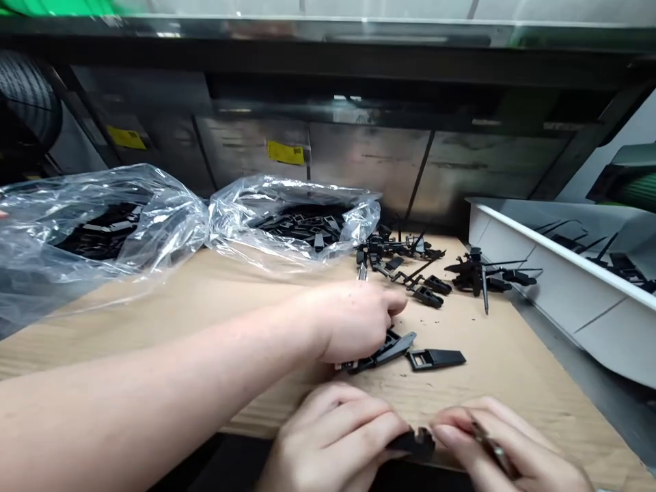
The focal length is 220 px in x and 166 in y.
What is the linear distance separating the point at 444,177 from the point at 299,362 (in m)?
0.928

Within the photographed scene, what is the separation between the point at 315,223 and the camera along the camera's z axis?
1.443 feet

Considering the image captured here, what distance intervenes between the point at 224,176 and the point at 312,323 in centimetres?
60.9

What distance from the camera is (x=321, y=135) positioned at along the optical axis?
483 millimetres

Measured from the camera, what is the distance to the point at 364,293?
0.190 metres

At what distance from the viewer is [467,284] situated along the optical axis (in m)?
0.314

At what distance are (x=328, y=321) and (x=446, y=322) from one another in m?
0.179

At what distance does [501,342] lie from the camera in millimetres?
229

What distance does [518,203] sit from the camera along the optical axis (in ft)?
1.440

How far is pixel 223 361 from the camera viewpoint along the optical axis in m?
0.112

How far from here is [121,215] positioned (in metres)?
0.452

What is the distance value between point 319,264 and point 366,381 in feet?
0.609

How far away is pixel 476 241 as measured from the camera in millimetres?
426

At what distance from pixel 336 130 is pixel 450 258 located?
42.5 centimetres

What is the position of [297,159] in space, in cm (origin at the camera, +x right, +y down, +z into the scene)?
(-6.6, -25.7, 49.2)

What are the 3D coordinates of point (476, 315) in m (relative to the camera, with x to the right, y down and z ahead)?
(0.192, 0.118, 0.264)

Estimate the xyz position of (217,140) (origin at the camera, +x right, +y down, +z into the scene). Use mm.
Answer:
(-261, -337, 546)
